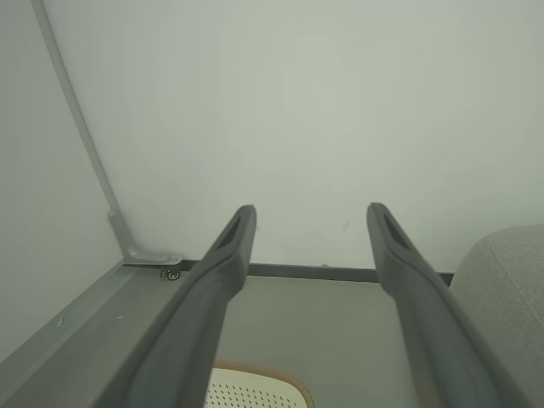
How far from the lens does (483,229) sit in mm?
651

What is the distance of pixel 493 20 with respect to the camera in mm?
488

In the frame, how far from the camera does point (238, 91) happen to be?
71.8cm

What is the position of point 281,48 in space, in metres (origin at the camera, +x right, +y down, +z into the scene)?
(0.024, -0.342, 0.644)

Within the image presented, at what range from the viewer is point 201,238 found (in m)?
0.96

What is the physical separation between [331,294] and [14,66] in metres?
1.02

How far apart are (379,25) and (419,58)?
0.10 m

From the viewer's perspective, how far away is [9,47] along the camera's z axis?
0.73 metres

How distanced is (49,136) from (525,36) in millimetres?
1128

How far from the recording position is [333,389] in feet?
1.86

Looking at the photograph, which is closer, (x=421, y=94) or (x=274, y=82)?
(x=421, y=94)

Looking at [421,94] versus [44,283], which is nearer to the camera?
[421,94]

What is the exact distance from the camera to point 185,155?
0.84 m

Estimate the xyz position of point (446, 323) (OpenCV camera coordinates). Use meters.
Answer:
(0.040, 0.028, 0.059)

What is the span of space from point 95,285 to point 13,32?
708 mm

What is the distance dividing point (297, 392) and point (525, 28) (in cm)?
76.0

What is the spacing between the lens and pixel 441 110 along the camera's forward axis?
0.58 metres

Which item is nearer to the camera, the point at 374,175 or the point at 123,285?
the point at 374,175

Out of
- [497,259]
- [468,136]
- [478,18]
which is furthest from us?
[468,136]

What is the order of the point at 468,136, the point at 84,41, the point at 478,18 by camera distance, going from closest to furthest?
the point at 478,18 < the point at 468,136 < the point at 84,41

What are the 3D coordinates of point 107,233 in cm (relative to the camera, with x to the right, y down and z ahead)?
(-54.3, 9.9, 97.1)

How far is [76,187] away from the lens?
2.907 feet

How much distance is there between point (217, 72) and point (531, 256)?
721 mm
